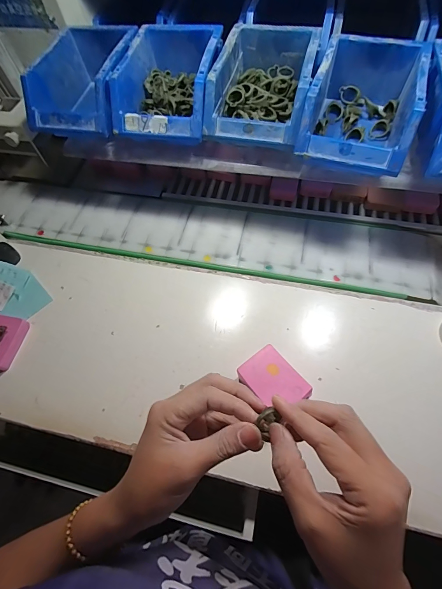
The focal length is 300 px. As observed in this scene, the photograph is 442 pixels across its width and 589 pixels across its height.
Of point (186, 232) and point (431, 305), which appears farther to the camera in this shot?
point (186, 232)

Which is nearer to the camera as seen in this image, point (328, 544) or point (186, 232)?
point (328, 544)

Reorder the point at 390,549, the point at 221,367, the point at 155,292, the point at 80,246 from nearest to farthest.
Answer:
the point at 390,549, the point at 221,367, the point at 155,292, the point at 80,246

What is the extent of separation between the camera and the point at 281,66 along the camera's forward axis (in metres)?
0.44

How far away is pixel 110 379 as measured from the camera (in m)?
0.39

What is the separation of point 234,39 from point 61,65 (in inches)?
10.20

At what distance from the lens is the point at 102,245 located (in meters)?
0.49

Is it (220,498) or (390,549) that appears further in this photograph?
(220,498)

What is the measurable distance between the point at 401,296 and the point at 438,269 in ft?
0.27

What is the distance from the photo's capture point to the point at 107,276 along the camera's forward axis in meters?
0.47

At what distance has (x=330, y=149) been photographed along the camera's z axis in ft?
1.16

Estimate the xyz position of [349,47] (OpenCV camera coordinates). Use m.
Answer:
(0.170, -0.325, 0.397)

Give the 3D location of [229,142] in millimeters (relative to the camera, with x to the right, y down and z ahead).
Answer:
(12, -213, 424)

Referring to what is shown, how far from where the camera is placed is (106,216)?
51.1cm

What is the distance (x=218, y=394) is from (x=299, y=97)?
343 mm

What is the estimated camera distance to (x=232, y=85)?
425 mm

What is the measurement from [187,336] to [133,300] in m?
0.10

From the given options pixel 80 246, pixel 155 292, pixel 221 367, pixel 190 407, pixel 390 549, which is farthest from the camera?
pixel 80 246

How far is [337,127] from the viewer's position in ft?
1.39

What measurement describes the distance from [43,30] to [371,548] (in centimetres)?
74.2

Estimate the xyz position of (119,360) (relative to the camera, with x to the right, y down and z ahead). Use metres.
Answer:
(-0.135, 0.087, 0.402)

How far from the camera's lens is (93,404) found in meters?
0.38

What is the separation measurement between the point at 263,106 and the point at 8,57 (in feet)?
1.33
